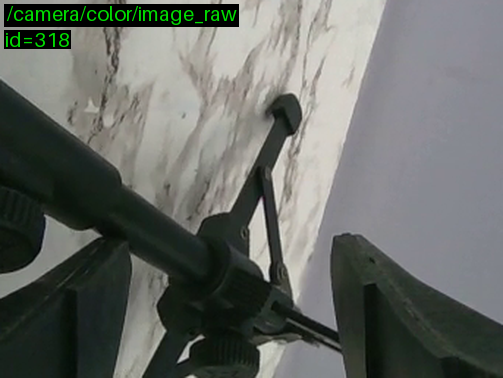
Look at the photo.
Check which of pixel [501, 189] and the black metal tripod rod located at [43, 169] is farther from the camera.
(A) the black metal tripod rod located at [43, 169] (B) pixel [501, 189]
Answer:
(B) pixel [501, 189]
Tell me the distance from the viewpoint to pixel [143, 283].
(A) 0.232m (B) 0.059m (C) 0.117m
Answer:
(A) 0.232m
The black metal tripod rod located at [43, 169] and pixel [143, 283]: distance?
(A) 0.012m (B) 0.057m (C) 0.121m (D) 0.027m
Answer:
(C) 0.121m
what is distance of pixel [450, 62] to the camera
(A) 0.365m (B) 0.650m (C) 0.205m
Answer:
(A) 0.365m
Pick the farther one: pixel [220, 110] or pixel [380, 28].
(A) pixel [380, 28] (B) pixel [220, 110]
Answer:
(A) pixel [380, 28]
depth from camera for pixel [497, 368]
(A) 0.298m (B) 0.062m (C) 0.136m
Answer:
(B) 0.062m
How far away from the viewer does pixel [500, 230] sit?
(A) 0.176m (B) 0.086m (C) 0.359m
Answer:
(C) 0.359m
